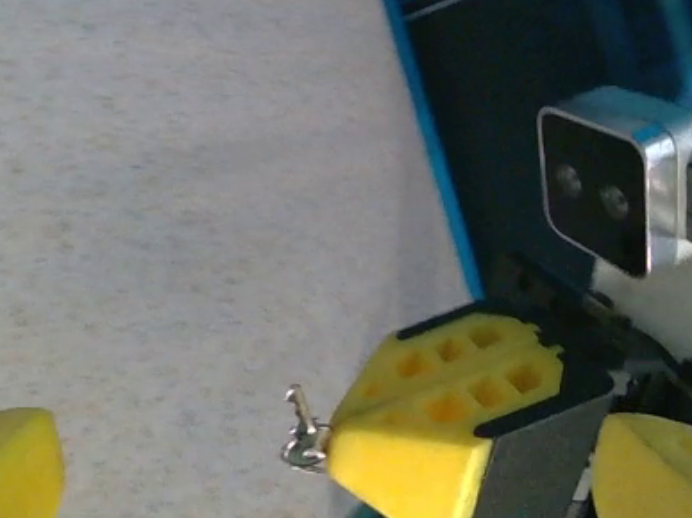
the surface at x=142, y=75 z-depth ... 13.2 in
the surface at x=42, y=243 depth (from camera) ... 10.5 in
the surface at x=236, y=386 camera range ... 13.9 in
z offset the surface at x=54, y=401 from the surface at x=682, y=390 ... 2.7 in
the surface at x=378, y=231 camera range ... 20.9 in
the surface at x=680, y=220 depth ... 7.0 in
